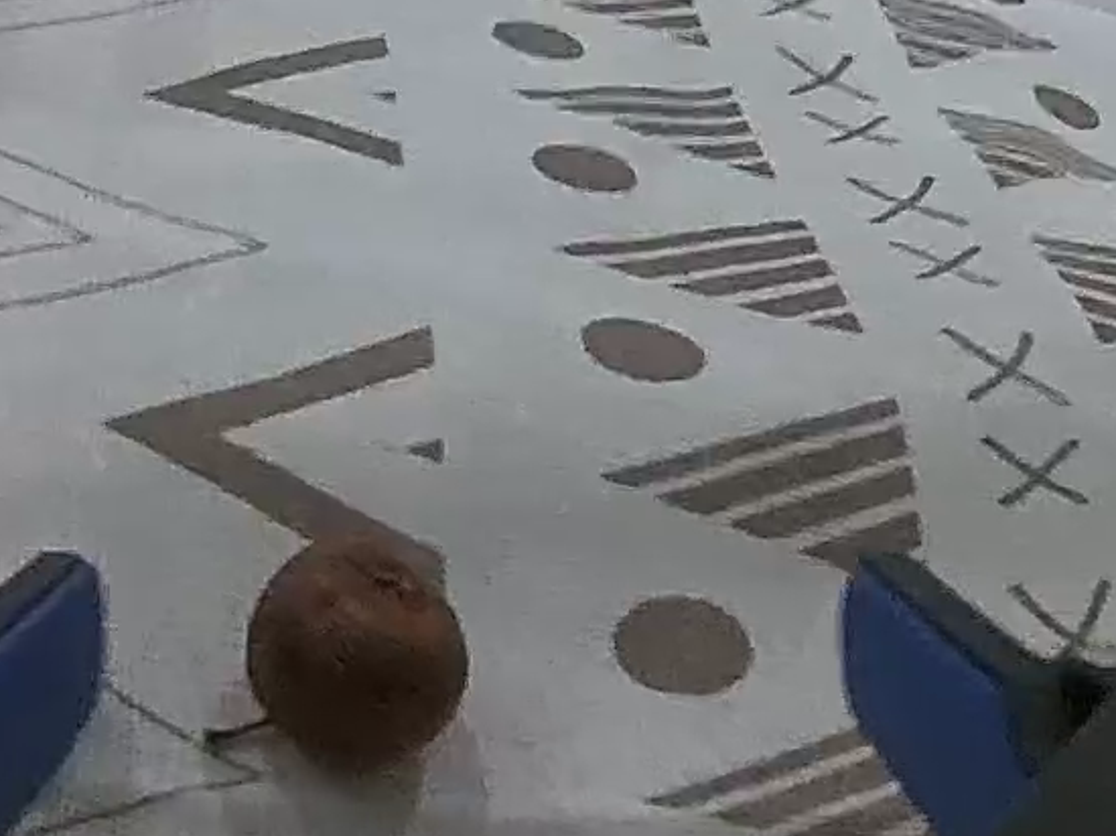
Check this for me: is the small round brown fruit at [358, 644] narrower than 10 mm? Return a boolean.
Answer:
false
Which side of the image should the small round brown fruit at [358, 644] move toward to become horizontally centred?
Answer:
right
